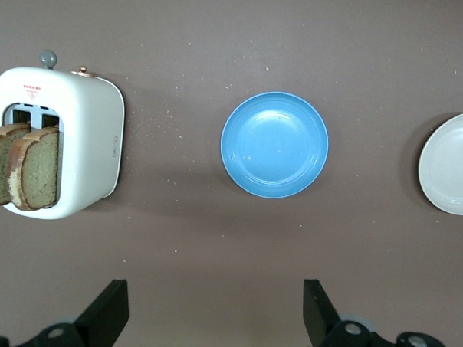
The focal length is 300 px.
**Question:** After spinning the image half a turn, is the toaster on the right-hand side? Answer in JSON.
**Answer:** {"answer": "yes"}

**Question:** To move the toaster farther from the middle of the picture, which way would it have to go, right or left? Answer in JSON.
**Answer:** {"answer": "left"}

